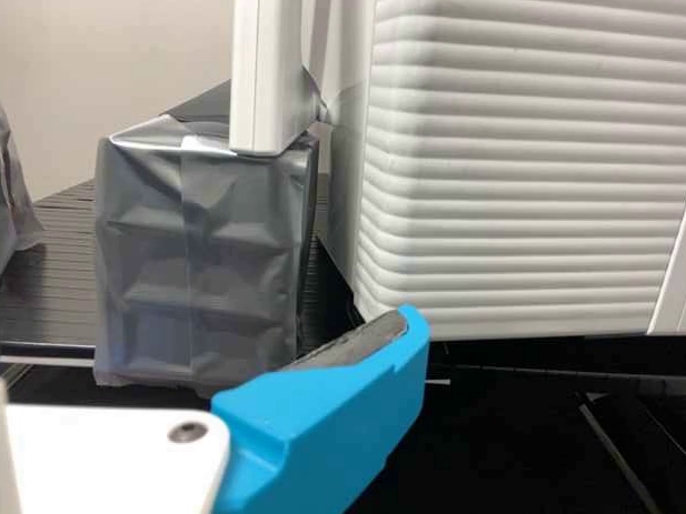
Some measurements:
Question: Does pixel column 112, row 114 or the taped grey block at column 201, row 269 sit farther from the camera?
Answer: Pixel column 112, row 114.

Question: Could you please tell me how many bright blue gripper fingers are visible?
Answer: Just one.

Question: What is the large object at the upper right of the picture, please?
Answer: It is a white object with horizontal ridges and a rounded corner.

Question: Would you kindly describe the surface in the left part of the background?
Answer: It is a dark surface with narrow parallel grooves.

